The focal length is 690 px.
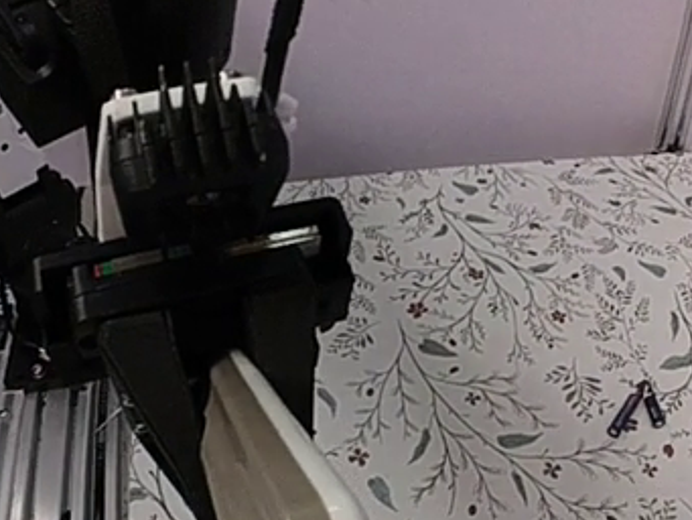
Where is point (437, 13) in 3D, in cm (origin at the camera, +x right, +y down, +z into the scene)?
(9.8, -27.8, 74.2)

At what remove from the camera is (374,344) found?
1.884ft

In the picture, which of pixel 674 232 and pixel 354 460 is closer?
pixel 354 460

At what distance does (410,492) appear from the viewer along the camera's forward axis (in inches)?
18.06

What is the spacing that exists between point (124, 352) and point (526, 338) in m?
0.449

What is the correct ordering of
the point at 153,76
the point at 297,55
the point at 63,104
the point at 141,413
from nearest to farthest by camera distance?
the point at 141,413
the point at 153,76
the point at 63,104
the point at 297,55

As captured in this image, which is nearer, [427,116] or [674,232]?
[674,232]

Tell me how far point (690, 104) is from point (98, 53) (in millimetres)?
844

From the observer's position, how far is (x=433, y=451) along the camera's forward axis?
0.486m

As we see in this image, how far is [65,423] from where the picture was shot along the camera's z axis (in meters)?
0.511

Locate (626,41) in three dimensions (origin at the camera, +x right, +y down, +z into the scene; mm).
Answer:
(350, -282, 801)

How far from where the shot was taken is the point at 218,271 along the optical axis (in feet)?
0.649

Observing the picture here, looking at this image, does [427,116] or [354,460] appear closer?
[354,460]

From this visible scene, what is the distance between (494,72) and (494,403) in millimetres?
445

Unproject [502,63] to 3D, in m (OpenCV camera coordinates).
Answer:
(0.184, -0.237, 0.796)

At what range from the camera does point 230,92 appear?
13.1 centimetres

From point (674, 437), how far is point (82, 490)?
44.9 centimetres

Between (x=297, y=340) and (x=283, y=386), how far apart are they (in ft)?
0.045

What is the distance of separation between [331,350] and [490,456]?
0.530ft

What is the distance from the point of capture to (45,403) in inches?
20.88

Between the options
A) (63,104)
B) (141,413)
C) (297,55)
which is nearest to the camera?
(141,413)

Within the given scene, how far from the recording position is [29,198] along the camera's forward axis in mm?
505

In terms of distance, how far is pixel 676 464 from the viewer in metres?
0.460
